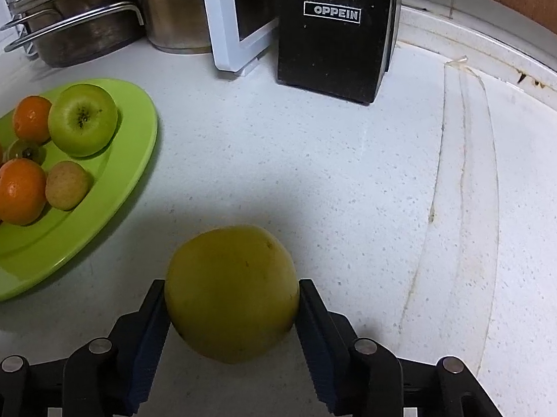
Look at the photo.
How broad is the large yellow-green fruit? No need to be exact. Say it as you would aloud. four centimetres
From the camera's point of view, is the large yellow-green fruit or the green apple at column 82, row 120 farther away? the green apple
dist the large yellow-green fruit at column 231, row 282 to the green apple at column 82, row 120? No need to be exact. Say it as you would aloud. fifteen centimetres
